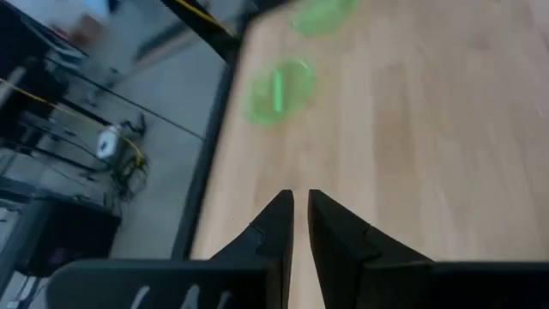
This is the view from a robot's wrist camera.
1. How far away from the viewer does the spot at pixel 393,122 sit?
roughly 35.3 centimetres
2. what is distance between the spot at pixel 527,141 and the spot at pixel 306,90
roughly 29.4 centimetres
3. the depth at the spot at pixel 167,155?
roughly 224.2 centimetres
